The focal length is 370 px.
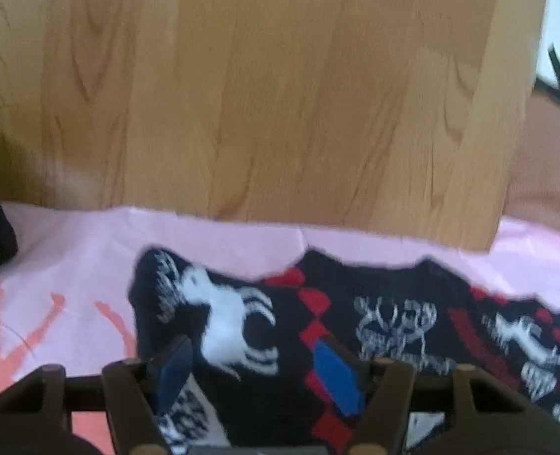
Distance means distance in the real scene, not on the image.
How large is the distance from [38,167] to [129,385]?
1.067 feet

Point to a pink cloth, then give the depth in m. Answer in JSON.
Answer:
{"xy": [49, 263], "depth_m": 0.238}

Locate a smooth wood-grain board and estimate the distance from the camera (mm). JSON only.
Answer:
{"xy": [224, 64], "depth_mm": 314}

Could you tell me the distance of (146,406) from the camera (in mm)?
72

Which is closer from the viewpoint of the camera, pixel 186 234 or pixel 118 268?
pixel 118 268

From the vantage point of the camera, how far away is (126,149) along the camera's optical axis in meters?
0.33

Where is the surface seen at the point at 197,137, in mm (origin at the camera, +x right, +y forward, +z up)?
(-77, 340, 86)

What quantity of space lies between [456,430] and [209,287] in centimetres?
15.9

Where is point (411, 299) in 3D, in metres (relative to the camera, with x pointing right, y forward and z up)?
(0.101, 0.270, -0.053)

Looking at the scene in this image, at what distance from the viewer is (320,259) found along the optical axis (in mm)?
283

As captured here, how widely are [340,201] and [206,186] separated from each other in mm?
144

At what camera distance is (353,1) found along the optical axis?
30.4 centimetres

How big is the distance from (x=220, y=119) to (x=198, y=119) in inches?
0.79

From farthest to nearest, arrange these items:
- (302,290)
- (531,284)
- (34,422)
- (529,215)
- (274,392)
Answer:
(529,215)
(531,284)
(302,290)
(274,392)
(34,422)

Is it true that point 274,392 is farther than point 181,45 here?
No

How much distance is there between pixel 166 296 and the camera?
0.602ft

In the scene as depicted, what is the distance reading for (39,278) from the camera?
220mm

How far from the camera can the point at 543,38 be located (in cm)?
36.2

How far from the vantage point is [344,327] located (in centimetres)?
22.1
